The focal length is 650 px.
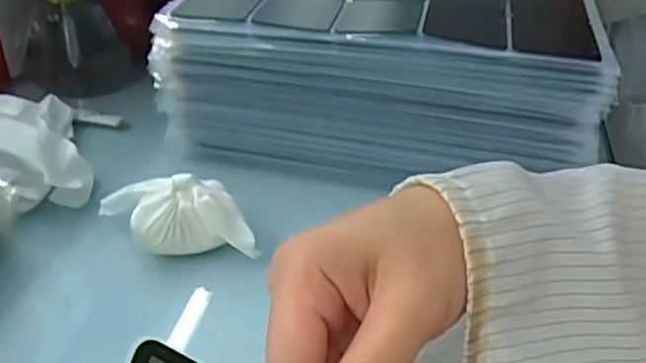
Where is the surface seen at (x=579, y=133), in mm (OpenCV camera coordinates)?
(148, -28, 377)

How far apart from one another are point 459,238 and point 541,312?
0.154 feet

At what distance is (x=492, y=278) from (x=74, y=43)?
0.437 metres

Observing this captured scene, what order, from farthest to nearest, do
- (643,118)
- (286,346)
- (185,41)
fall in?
(643,118) → (185,41) → (286,346)

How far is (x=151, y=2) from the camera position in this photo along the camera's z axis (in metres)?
0.603

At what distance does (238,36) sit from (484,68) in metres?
0.148

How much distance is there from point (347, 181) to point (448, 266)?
217mm

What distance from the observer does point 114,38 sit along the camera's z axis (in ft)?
1.862

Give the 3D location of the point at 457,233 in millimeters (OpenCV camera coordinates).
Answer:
(48, 18, 232)

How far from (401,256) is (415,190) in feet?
0.101

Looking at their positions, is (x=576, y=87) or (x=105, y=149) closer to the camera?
(x=576, y=87)

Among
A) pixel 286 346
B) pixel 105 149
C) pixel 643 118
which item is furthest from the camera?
pixel 643 118

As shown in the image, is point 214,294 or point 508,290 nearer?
point 508,290

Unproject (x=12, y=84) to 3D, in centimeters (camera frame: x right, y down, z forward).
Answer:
(-26.2, -8.2, 54.9)

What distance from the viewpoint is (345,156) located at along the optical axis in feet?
1.391

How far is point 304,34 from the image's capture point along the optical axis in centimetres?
38.8

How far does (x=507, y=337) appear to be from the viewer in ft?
0.772

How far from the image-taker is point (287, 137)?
0.426 metres

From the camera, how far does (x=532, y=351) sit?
24.1cm

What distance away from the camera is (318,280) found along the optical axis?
22.1cm

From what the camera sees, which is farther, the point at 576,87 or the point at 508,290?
the point at 576,87

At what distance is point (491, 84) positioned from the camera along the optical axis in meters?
0.372

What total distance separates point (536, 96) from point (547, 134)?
0.99 inches
